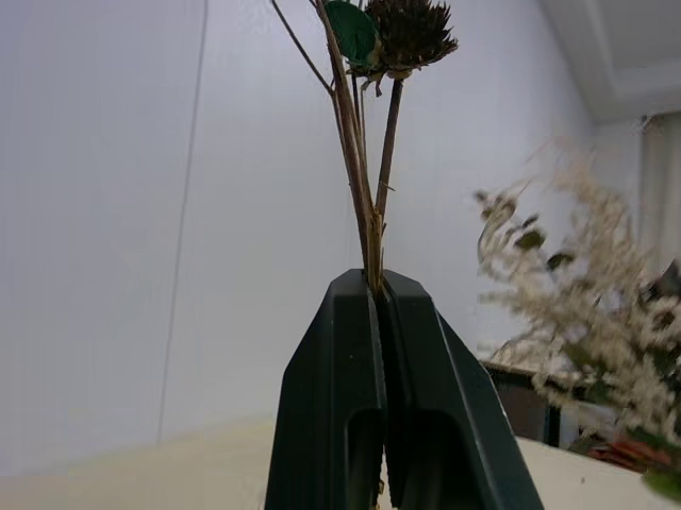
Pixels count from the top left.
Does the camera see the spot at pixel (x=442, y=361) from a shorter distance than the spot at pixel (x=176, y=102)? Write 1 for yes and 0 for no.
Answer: 1
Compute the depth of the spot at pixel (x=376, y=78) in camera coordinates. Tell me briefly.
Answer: Estimated at 4.4 inches.
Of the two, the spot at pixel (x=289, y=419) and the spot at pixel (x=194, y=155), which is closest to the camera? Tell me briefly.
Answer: The nearer one is the spot at pixel (x=289, y=419).
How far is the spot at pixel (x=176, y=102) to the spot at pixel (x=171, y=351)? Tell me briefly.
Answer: They're about 13.2 inches apart.
